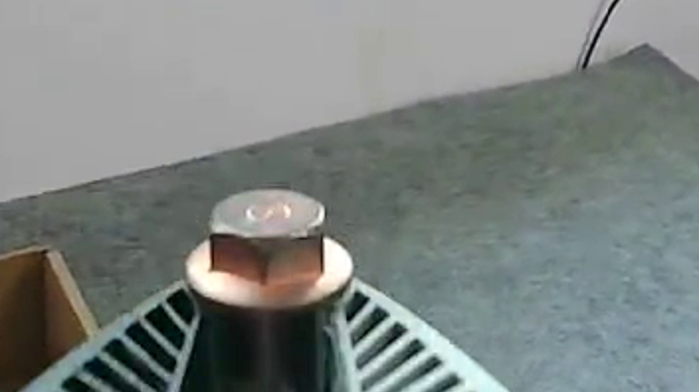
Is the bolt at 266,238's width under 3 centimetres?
Yes
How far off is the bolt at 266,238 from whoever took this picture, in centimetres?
About 10.9 centimetres
